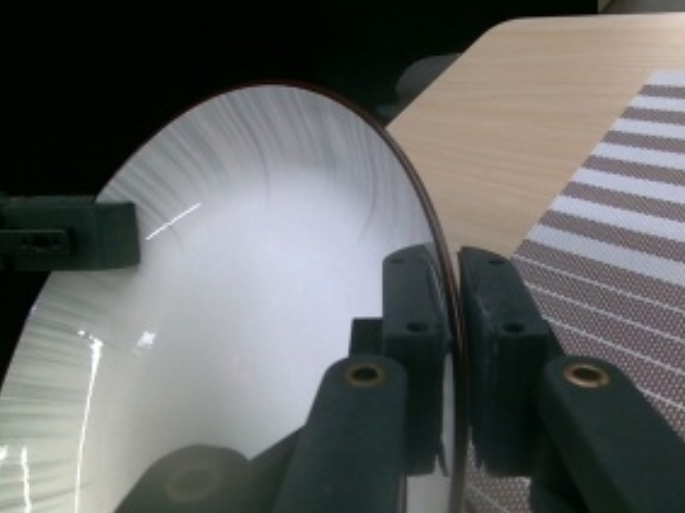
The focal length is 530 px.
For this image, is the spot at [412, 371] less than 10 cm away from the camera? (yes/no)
yes

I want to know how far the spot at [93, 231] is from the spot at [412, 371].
roughly 15.0 cm

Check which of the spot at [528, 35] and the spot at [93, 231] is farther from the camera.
the spot at [528, 35]

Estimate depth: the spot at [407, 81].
roughly 159.5 cm

